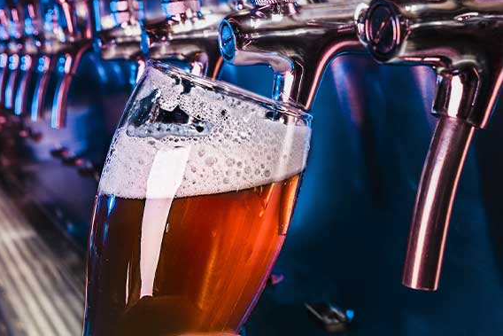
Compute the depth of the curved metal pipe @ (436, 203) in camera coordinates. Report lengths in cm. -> 46.9cm
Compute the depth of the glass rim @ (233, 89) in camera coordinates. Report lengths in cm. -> 52.6cm
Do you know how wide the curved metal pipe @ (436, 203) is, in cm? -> 1.6cm
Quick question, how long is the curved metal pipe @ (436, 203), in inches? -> 3.0in
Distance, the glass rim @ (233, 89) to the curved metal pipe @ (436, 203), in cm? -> 11.6cm
